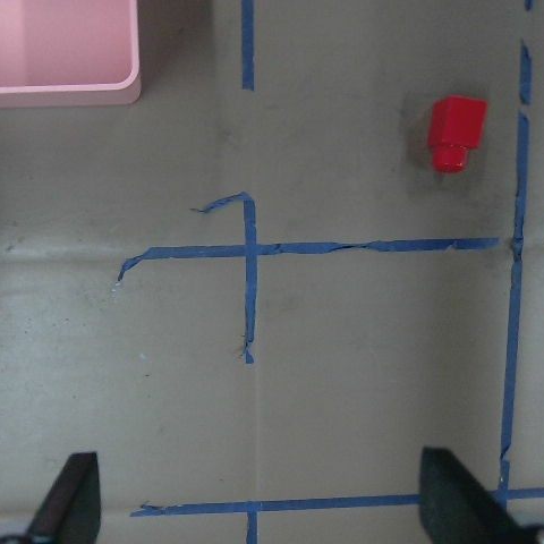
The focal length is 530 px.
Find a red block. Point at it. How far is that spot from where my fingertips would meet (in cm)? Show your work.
Where the fingertips would meet: at (256, 461), depth: about 16.0 cm
Red block: at (458, 116), depth: about 42.2 cm
Ahead = object depth - fingertip depth = 42.2 - 16.0 = 26.2 cm
Right of the fingertips: about 18.1 cm
Down from the fingertips: about -18.3 cm
Straight-line distance = sqrt(ahead^2 + right^2 + down^2) = sqrt(26.2^2 + 18.1^2 + (-18.3)^2) = 36.7 cm
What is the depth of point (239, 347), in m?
0.47
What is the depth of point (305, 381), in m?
0.48
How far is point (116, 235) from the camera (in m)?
0.46
